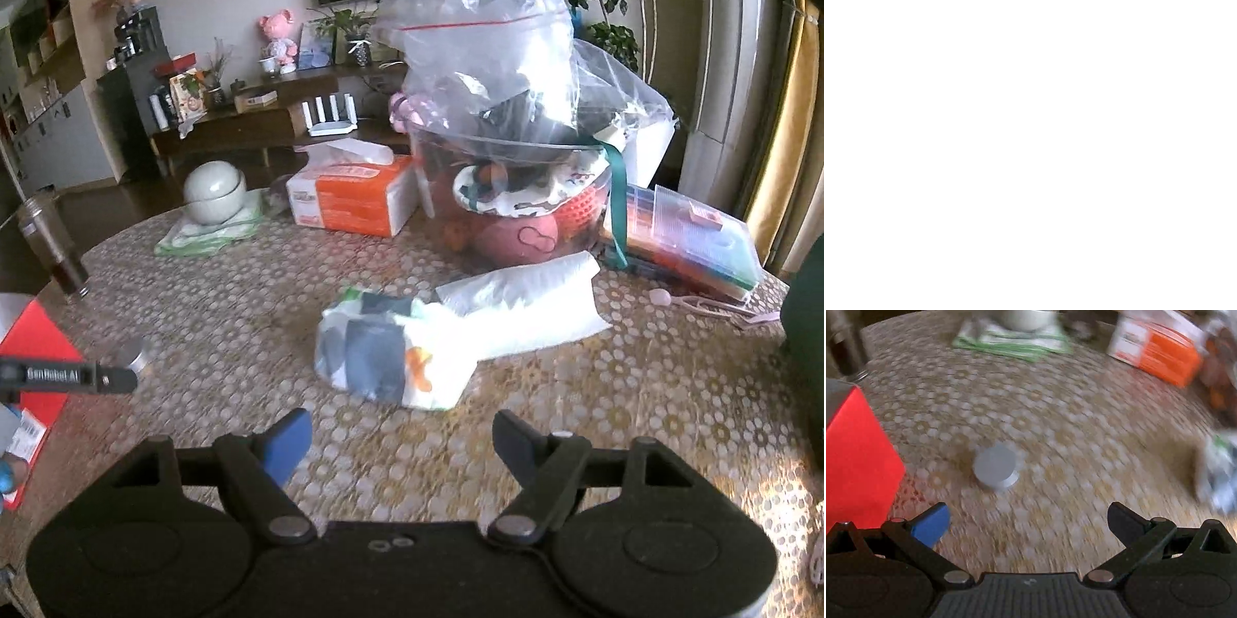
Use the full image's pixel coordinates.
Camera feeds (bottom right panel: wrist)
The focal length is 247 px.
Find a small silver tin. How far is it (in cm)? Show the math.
Location: (996, 469)
Edges: (976, 478), (1017, 457)
Size in the image = √((1017 − 976)² + (478 − 457)²) = 46 px
Real size ≈ 4.1 cm
Distance from the camera = focal length × real size ÷ size in the image = 247 × 4.1 ÷ 46 = 22.0 cm
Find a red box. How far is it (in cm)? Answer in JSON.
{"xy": [845, 470], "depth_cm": 12.5}
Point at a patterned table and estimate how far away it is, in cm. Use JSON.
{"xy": [1064, 411], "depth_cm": 27.6}
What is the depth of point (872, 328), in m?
0.361
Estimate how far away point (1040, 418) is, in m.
0.267
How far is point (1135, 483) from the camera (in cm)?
23.2
